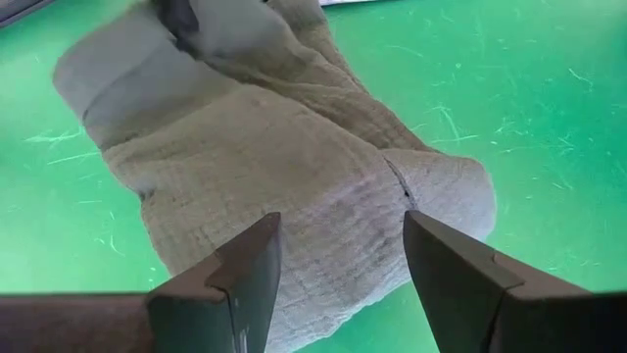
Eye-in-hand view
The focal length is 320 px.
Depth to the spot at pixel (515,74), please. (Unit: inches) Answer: 10.4
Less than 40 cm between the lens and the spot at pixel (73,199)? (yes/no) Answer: Yes.
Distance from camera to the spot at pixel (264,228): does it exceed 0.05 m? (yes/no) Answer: Yes.
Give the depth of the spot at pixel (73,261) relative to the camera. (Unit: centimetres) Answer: 24.5
